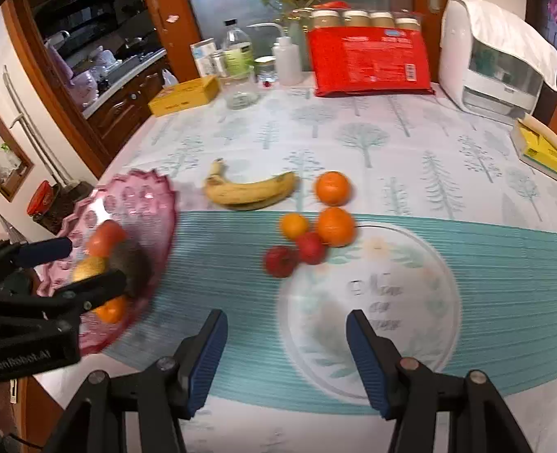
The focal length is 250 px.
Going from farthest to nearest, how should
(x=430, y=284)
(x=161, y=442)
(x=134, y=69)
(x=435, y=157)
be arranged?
(x=134, y=69) → (x=435, y=157) → (x=430, y=284) → (x=161, y=442)

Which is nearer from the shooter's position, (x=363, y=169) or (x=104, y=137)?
(x=363, y=169)

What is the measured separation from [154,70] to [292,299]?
1.94 m

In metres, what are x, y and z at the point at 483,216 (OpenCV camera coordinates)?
(0.292, -0.022, 0.270)

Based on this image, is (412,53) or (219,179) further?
(412,53)

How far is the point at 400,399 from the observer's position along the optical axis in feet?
0.19

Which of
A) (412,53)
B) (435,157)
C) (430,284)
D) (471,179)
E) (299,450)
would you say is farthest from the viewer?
(412,53)

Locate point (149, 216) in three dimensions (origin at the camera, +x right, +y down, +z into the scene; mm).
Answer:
(-188, -17, 331)

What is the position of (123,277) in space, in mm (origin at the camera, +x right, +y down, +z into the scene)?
(-100, 30, 137)

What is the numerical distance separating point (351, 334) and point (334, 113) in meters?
0.45

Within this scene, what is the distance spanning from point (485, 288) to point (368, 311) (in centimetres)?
15.7

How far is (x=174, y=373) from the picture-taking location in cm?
7.0

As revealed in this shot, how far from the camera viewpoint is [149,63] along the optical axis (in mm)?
1340

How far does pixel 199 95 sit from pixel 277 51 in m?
0.22

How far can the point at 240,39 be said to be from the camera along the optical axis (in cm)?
50.1

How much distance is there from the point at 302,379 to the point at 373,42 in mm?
596

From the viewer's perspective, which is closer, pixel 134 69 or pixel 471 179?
pixel 471 179

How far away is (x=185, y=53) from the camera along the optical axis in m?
0.61

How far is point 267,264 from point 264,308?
1.88 inches

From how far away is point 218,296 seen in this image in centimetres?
27.1

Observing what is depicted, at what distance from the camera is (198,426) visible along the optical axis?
0.612ft

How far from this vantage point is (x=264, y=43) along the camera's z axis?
1.790ft

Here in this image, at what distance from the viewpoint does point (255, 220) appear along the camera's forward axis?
324 millimetres
